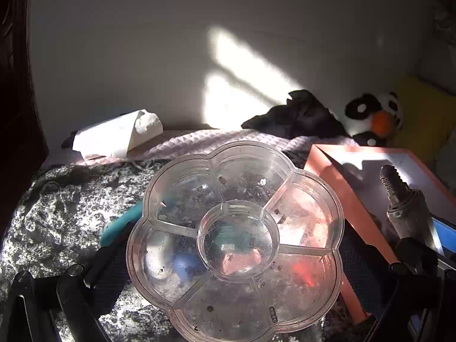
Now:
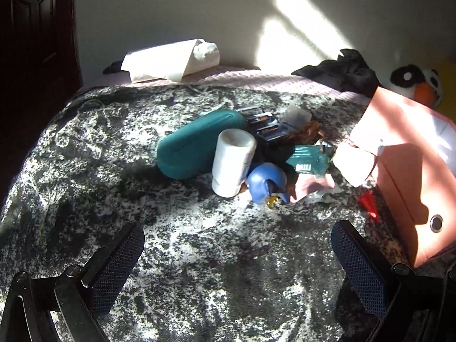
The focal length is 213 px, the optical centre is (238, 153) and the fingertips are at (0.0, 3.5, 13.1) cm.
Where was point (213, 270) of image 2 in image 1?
[151, 340]
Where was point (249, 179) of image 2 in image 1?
[175, 266]
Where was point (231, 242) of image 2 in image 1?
[164, 318]
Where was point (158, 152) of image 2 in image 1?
[101, 242]
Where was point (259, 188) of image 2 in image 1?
[183, 273]
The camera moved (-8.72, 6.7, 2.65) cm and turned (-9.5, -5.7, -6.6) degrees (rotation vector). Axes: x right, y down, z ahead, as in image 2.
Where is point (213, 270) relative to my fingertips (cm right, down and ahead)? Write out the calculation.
In image 1: (151, 340)
Lens distortion: too large to triangulate
Depth ≈ 19.4 cm
Right of the camera ≈ -2.6 cm
Down from the camera ≈ 12.0 cm
From the fingertips = (right, down, depth) − fingertips = (-2.6, 12.0, 19.4) − (0.0, 3.5, 13.1) = (-2.6, 8.5, 6.3) cm
Would closing now pinch that exact spot? no
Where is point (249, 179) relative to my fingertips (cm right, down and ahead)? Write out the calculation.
In image 1: (175, 266)
Lens distortion: too large to triangulate
Depth ≈ 25.3 cm
Right of the camera = (x − centre x) × depth ÷ focal length = (249 − 238) × 25.3 ÷ 213 = 1.3 cm
Down from the camera = (y − centre y) × depth ÷ focal length = (179 − 153) × 25.3 ÷ 213 = 3.1 cm
From the fingertips = (right, down, depth) − fingertips = (1.3, 3.1, 25.3) − (0.0, 3.5, 13.1) = (1.3, -0.4, 12.2) cm
Would closing now pinch that exact spot? no
